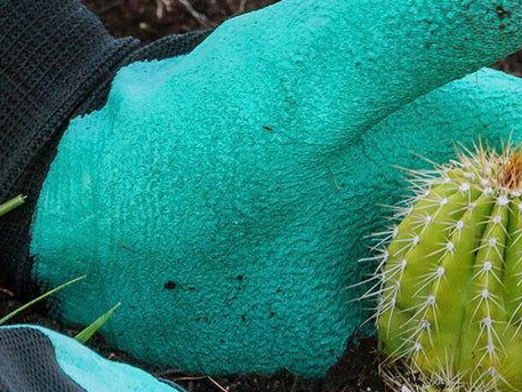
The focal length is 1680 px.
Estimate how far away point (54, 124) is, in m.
0.438
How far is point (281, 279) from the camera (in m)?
0.437
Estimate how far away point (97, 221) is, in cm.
43.3
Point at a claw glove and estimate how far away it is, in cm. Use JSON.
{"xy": [282, 160], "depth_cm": 41.5}
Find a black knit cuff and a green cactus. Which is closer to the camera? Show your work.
Black knit cuff: pixel (1, 105), depth ~ 43.6 cm
Green cactus: pixel (489, 273), depth ~ 38.7 cm
Depths: 38.7 < 43.6
Closer: green cactus
